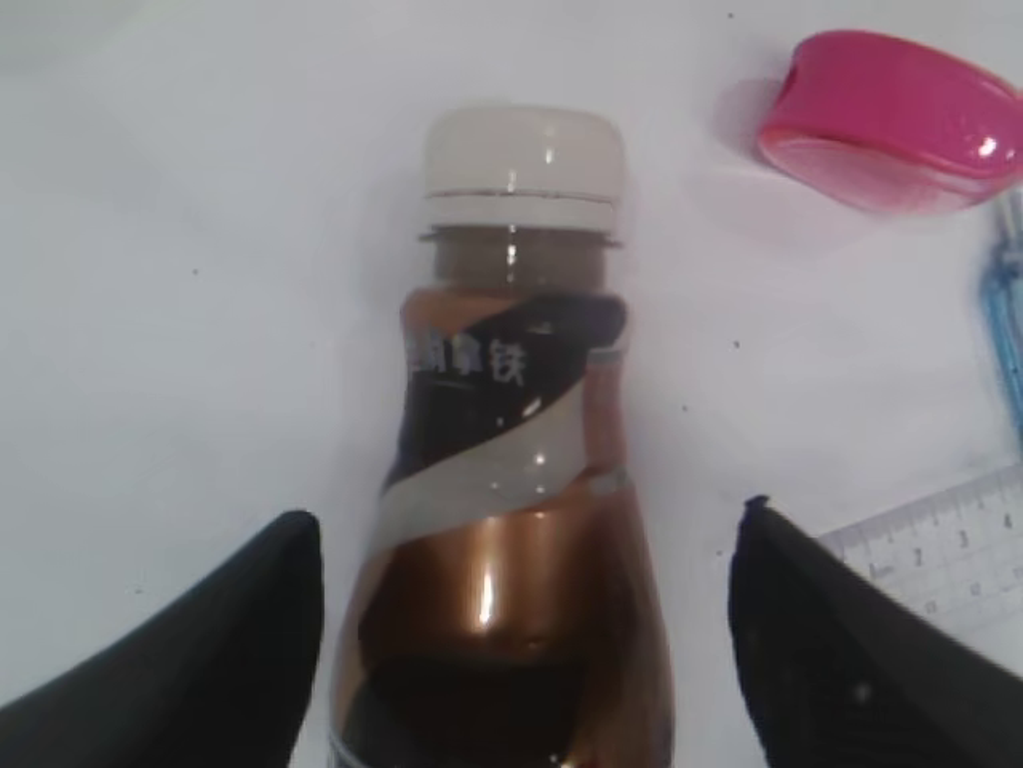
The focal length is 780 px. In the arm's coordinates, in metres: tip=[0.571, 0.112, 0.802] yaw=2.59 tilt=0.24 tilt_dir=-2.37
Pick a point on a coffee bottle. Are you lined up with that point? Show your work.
Coffee bottle: at (502, 644)
Going straight down, the gripper lands at: (526, 565)
Gap right in the picture ~ -0.004 m
Gap up in the picture ~ -0.006 m
Picture right, in the arm's axes = (cos(yaw), sin(yaw)) = (cos(2.59), sin(2.59)) = (-0.852, 0.524)
Picture up, in the arm's axes = (-sin(yaw), cos(yaw)) = (-0.524, -0.852)
Move = gap right * picture right + gap up * picture up = -0.004 * (-0.852, 0.524) + (-0.006) * (-0.524, -0.852) = (0.007, 0.003) m
Target = tip + move = (0.571, 0.112) + (0.007, 0.003) = (0.578, 0.115) m
Distance to move = sqrt(0.007**2 + 0.003**2) = 0.008 m
Lined up (within 0.02 m)? 0.008 < 0.02, so yes
